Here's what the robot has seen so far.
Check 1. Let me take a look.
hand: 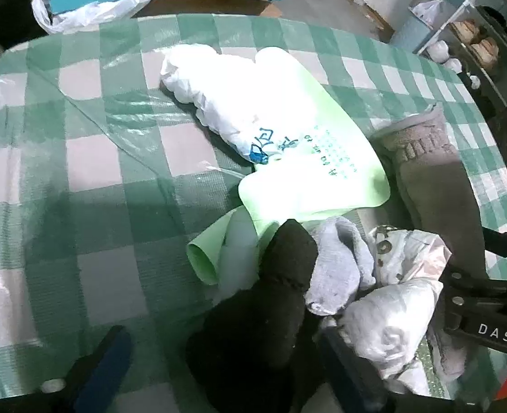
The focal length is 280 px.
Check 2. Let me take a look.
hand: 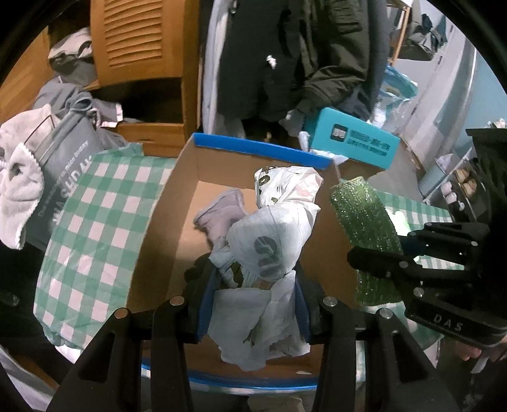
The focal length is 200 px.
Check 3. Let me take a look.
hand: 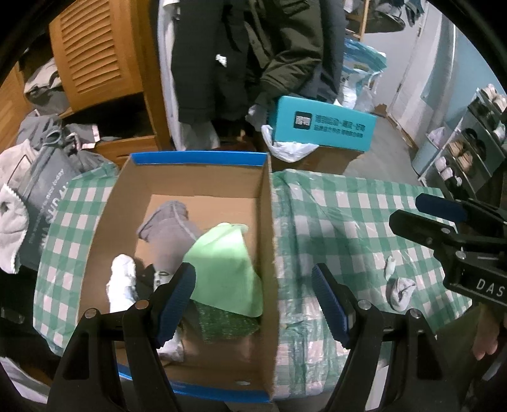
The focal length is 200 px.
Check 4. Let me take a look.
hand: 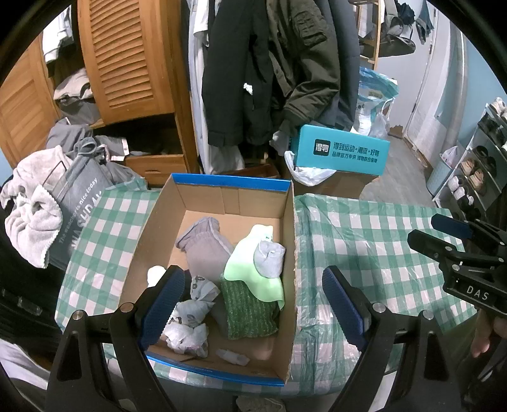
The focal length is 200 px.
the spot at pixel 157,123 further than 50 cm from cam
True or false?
true
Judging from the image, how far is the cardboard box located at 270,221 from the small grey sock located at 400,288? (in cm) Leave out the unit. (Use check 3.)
28.1
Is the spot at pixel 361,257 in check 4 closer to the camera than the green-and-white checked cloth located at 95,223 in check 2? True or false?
false
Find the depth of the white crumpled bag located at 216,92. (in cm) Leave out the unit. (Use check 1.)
14.0
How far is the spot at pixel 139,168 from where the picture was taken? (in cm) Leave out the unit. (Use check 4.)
84.1
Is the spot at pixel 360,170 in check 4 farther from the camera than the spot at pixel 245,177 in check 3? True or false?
true
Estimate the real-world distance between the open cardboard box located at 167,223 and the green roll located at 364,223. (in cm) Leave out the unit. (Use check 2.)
22.3
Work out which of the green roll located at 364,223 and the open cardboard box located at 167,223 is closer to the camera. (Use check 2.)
green roll
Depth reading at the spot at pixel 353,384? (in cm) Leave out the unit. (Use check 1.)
7.0
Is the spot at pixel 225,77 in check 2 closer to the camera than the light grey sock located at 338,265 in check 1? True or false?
false
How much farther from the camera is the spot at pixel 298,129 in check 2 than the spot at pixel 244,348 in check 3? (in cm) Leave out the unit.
37.8
